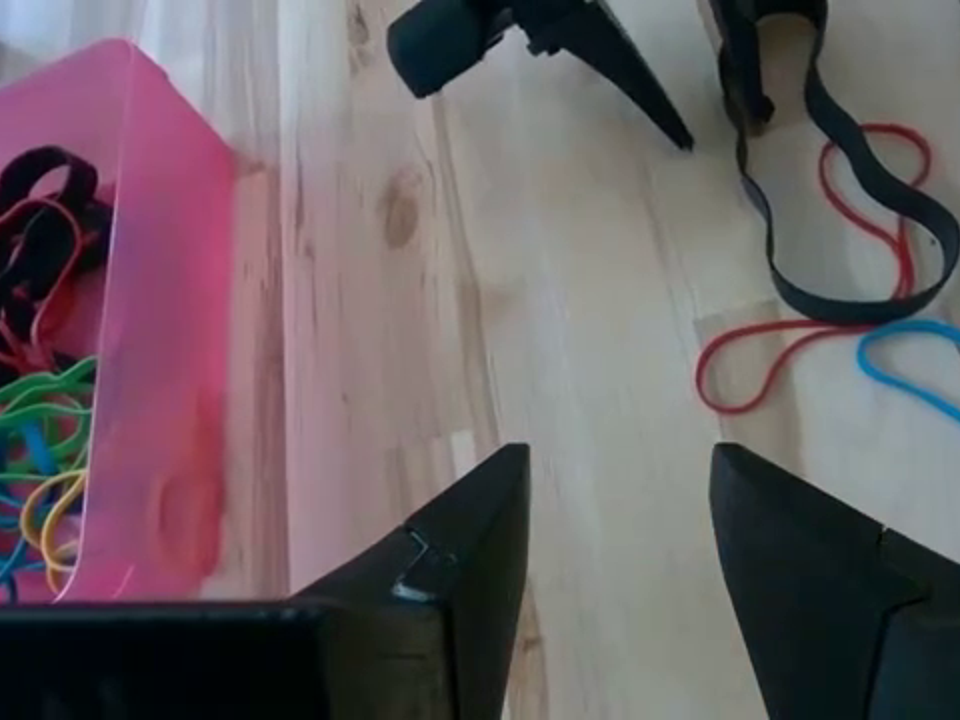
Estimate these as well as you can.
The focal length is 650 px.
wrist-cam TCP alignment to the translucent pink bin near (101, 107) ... left: 25.5 centimetres / up: 6.8 centimetres
